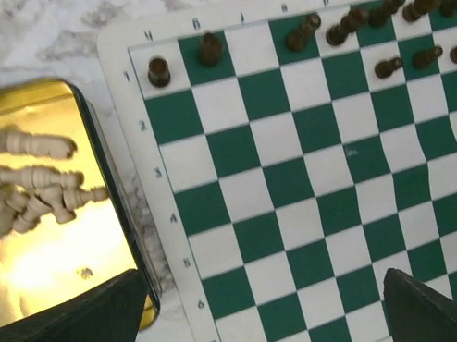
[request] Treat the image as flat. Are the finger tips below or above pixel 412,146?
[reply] Below
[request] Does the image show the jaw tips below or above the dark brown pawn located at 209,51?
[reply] Below
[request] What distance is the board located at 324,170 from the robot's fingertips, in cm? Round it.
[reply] 21 centimetres
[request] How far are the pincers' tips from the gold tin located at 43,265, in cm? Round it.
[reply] 22 centimetres
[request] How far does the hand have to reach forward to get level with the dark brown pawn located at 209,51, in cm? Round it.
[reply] 20 centimetres
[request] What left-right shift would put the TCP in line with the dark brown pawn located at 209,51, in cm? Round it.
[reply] Left 4 centimetres
